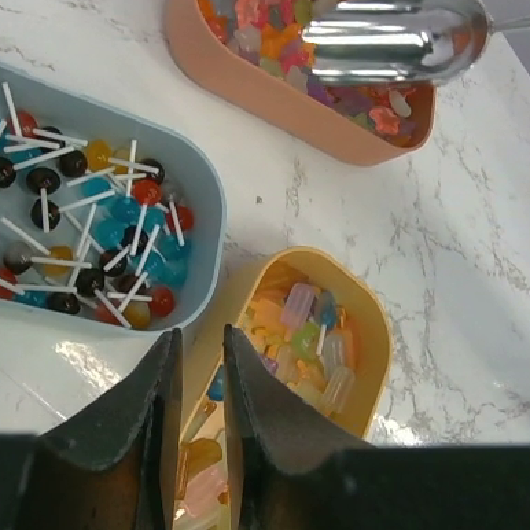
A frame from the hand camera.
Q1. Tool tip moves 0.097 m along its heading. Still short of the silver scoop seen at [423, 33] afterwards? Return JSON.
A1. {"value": true}

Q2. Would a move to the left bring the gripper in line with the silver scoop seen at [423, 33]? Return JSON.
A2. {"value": false}

